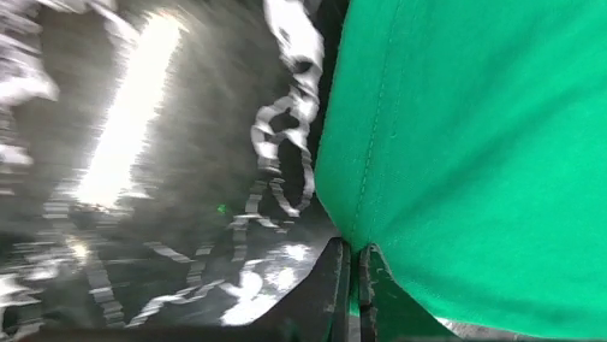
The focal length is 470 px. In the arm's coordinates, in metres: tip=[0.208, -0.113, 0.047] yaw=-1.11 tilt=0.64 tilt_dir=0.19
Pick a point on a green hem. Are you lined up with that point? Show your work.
Green hem: at (350, 181)
Spot straight below the gripper: (340, 226)
Gap right in the picture: about 0.004 m
Gap up in the picture: about 0.018 m
Picture right, in the arm's axes = (cos(yaw), sin(yaw)) = (cos(-1.11), sin(-1.11)) = (0.445, -0.896)
Picture up, in the arm's axes = (-sin(yaw), cos(yaw)) = (0.896, 0.445)
Move = gap right * picture right + gap up * picture up = 0.004 * (0.445, -0.896) + 0.018 * (0.896, 0.445) = (0.018, 0.004) m
New position = tip + move = (0.208, -0.113) + (0.018, 0.004) = (0.226, -0.109) m
Distance to move = sqrt(0.018^2 + 0.004^2) = 0.018 m
Lined up (within 0.02 m)? 0.018 < 0.02, so yes
